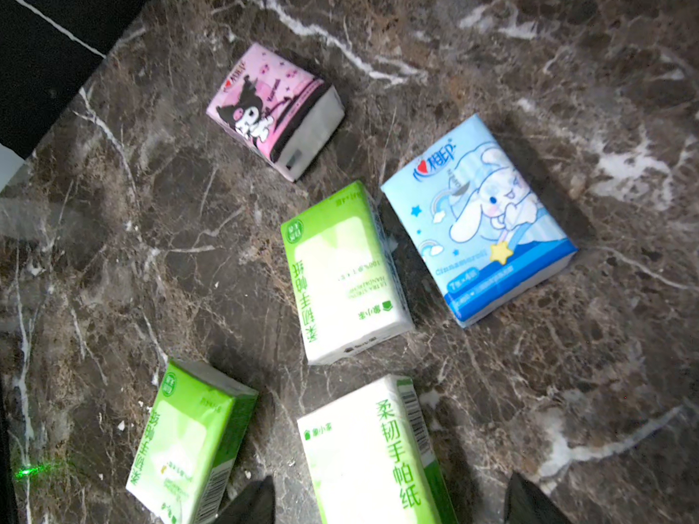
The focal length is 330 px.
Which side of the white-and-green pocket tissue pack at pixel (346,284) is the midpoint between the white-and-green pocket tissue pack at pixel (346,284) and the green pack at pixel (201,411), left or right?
Left

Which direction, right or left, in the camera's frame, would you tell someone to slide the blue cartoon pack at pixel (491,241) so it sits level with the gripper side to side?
Left

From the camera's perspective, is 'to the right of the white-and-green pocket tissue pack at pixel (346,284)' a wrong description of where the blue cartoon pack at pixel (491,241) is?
No

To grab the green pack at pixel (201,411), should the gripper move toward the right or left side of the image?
Left

